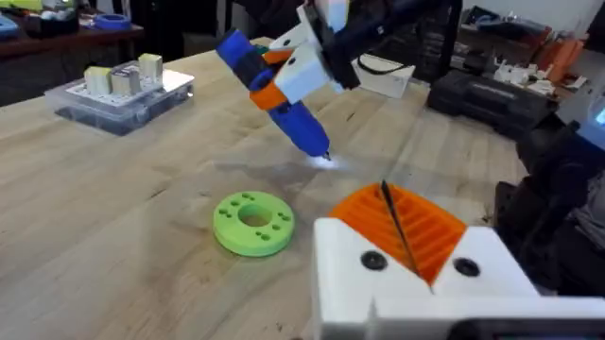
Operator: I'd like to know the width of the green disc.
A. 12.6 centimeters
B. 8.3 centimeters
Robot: B
